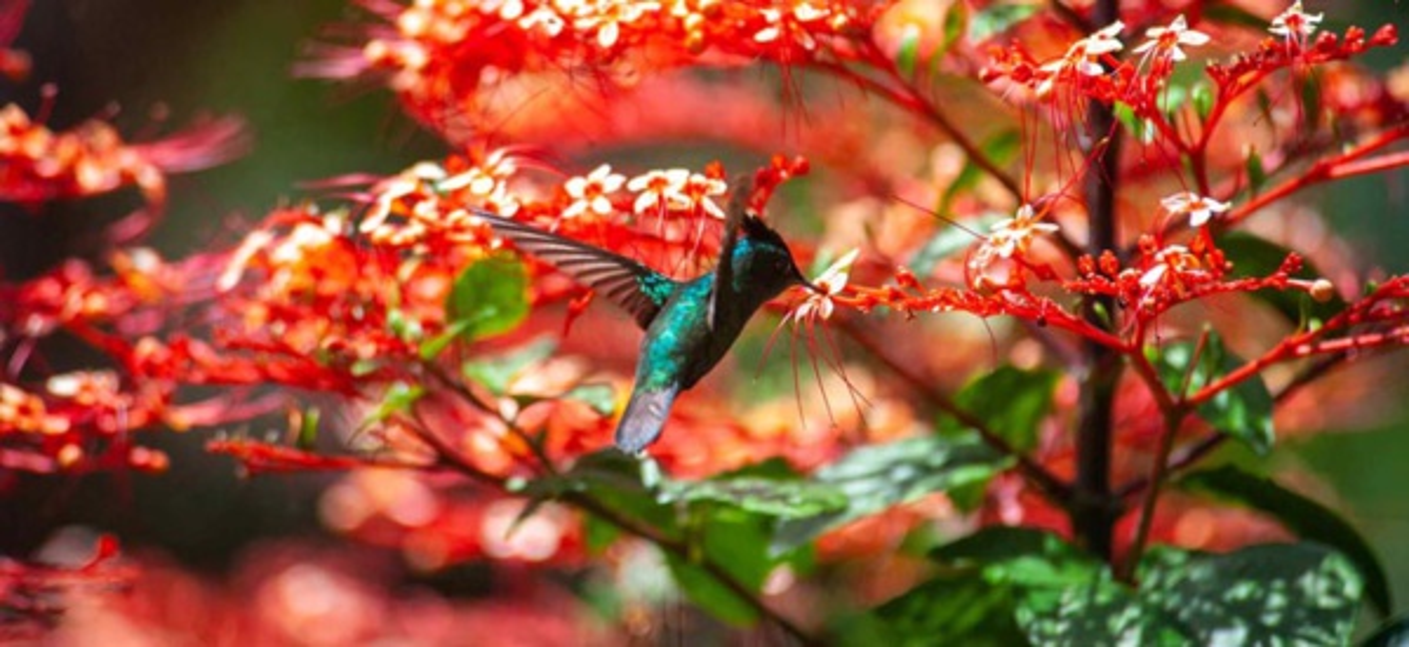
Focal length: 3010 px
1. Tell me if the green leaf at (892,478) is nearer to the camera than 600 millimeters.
no
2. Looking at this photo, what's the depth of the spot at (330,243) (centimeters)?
about 91.9 centimeters
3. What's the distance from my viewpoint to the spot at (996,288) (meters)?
about 0.773 meters
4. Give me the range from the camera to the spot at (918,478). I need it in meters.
about 0.910 meters
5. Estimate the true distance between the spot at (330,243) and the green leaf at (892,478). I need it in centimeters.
about 18.7 centimeters
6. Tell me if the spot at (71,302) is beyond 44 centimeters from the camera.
yes
